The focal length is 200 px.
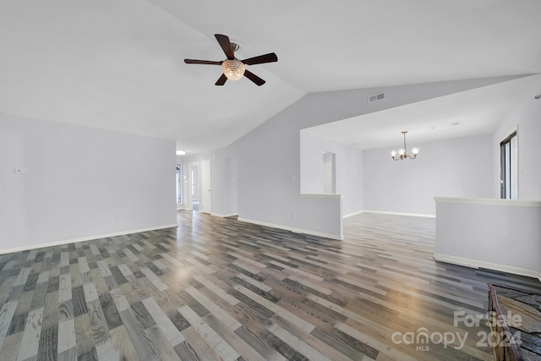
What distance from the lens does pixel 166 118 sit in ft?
15.4

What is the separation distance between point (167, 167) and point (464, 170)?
8.80 meters

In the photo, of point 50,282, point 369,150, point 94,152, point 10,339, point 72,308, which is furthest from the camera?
point 369,150

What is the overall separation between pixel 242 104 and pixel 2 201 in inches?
188

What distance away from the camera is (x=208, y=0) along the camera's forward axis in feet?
6.77

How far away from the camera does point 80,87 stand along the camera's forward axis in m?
3.37

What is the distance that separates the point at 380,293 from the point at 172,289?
7.72 feet

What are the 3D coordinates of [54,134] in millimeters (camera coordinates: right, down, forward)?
(-4393, -928, 4133)

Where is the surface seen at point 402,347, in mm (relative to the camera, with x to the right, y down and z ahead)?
(985, 1241, 1514)

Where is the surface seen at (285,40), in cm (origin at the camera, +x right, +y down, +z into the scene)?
(19, -176, 255)

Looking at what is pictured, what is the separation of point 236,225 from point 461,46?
5.52 meters

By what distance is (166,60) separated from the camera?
3.11 metres

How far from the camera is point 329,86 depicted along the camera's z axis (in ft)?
13.5

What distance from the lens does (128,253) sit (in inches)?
142

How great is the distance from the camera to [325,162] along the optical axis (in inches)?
297

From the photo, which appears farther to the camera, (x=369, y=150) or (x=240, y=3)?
(x=369, y=150)

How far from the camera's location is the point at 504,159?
4.84 metres

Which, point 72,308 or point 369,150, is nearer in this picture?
point 72,308

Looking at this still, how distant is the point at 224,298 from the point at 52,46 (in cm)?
377

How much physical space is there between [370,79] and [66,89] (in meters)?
5.06

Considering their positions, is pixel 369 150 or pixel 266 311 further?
pixel 369 150

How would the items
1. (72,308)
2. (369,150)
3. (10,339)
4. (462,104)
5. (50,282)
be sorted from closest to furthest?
(10,339) < (72,308) < (50,282) < (462,104) < (369,150)

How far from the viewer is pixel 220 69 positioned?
3.50 meters
